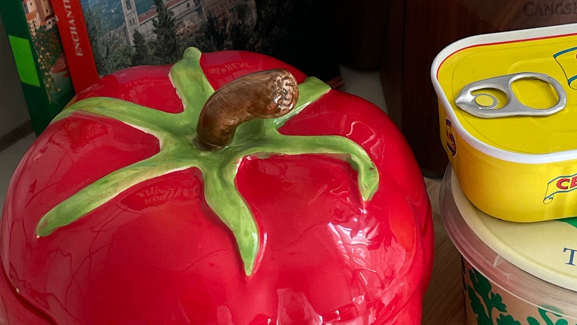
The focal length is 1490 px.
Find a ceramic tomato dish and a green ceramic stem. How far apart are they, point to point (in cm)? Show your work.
Ceramic tomato dish: pixel (215, 256), depth ~ 49.3 cm
Green ceramic stem: pixel (200, 157), depth ~ 51.8 cm
Difference across the image ~ 3.2 cm
Depth difference = 51.8 - 49.3 = 2.5 cm
Total distance = sqrt(difference across the image**2 + depth difference**2) = sqrt(3.2**2 + 2.5**2) = 4.1 cm
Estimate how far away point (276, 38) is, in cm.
71.5
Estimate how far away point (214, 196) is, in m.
0.50
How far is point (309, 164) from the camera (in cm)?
51.4
